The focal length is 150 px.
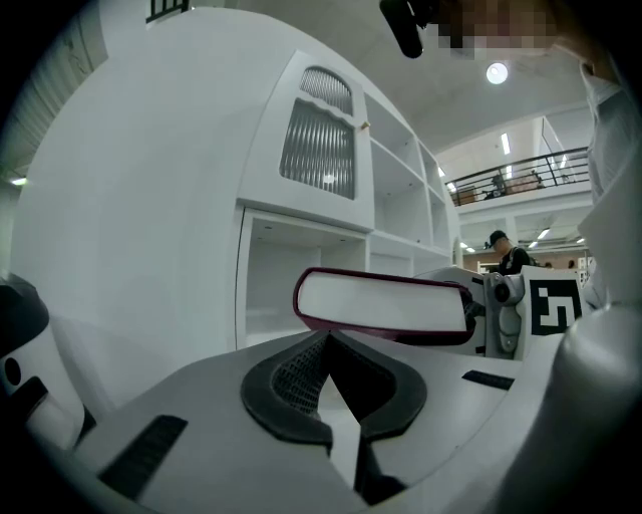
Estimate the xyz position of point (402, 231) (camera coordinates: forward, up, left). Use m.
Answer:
(0.682, 0.120, -0.378)

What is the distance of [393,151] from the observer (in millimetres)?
715

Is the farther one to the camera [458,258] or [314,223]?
[458,258]

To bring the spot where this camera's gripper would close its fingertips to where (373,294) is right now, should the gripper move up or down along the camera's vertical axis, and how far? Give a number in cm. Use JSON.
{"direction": "up", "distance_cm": 2.1}

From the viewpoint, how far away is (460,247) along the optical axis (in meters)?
1.637

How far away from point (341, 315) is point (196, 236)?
238mm

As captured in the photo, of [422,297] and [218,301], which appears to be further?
[218,301]

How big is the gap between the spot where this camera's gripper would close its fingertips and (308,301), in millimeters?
29

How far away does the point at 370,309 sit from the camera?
11.5 centimetres

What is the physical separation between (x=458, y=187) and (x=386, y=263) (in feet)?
14.571

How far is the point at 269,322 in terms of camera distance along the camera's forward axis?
1.453ft

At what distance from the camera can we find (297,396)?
64mm

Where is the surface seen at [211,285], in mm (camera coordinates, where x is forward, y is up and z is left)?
(202, -46, 176)

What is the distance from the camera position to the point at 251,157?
8.52 inches

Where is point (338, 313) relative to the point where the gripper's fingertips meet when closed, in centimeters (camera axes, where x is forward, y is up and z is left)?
(0.4, 0.8, -0.3)

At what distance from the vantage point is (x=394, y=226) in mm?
721

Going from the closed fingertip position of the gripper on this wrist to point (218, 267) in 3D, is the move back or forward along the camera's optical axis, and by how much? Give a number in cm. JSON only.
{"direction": "forward", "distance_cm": 9.5}

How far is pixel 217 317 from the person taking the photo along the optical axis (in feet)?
0.670

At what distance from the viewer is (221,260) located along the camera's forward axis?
8.13 inches

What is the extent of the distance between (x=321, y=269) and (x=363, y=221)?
0.235 meters

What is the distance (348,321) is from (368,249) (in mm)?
274

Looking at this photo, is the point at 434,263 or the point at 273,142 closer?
the point at 273,142

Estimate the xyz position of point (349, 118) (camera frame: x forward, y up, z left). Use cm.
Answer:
(34.1, 39.1, -7.1)

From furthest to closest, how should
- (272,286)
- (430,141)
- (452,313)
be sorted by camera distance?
(430,141) > (272,286) > (452,313)

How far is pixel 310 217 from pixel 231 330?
23.7 centimetres

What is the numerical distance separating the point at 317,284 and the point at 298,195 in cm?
18.9

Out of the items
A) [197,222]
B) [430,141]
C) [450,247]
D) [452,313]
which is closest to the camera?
[452,313]
